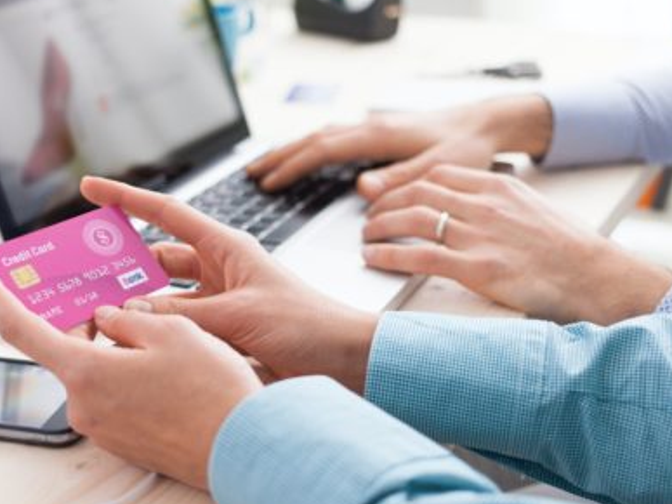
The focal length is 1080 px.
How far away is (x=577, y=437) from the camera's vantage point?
0.73m

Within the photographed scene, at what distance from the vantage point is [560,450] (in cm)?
73

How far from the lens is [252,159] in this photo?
116 cm

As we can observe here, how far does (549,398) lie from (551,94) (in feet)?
1.81

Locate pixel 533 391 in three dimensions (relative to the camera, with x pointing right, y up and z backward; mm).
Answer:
(132, -93, -726)

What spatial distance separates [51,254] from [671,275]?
51 centimetres

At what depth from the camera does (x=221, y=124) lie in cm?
117

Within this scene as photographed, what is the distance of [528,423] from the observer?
0.73m

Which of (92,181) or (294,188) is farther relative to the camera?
(294,188)

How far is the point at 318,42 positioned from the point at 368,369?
101 cm

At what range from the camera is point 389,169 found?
3.50 ft

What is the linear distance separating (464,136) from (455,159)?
0.04 m

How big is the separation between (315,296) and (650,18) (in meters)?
1.81

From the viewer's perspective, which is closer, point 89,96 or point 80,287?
point 80,287

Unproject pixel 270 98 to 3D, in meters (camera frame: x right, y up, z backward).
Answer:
(-0.09, 0.20, -1.40)

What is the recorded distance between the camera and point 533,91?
3.98ft

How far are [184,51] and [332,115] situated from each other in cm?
24

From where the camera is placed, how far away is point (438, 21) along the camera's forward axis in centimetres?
175

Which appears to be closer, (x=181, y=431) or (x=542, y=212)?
(x=181, y=431)

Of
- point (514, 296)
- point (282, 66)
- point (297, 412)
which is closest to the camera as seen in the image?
point (297, 412)

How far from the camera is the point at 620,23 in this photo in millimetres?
2380

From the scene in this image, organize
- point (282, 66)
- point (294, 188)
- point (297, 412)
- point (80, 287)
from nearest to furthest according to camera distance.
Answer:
point (297, 412) → point (80, 287) → point (294, 188) → point (282, 66)

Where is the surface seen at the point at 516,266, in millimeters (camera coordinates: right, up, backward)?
(148, -12, -892)
